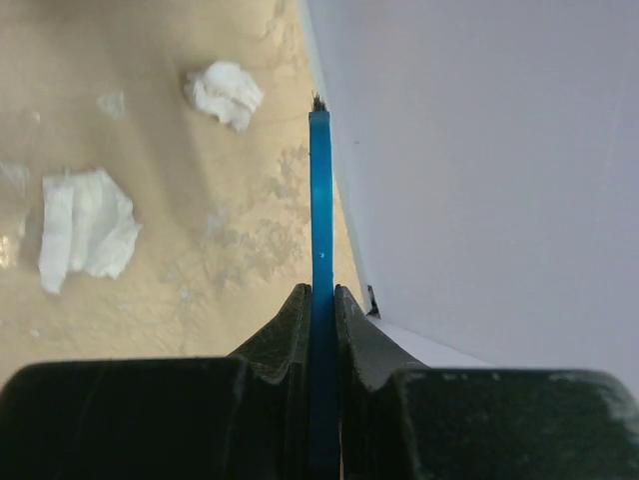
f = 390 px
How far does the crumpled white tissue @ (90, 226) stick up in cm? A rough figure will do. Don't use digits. Three centimetres.
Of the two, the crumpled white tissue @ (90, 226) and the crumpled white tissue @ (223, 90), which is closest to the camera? The crumpled white tissue @ (90, 226).
